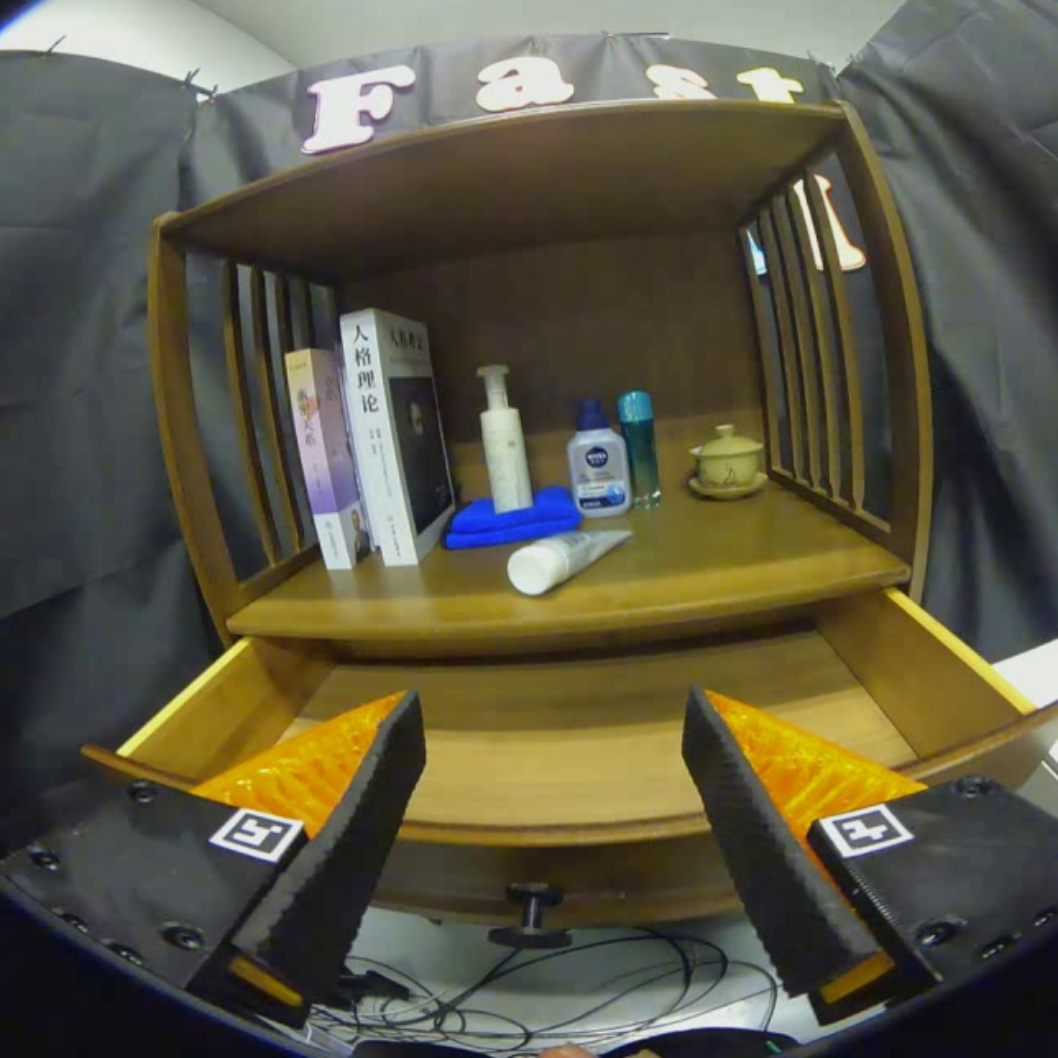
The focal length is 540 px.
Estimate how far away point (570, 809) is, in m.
0.287
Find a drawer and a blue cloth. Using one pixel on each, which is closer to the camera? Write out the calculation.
Drawer: at (552, 800), depth ≈ 29.7 cm
Blue cloth: at (478, 526), depth ≈ 52.4 cm
Compare the depths: 29.7 < 52.4
Answer: drawer
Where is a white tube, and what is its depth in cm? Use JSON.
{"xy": [559, 554], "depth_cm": 38.2}
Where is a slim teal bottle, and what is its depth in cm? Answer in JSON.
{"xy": [633, 406], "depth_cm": 56.1}
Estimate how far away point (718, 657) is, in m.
0.455
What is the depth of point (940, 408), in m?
0.903
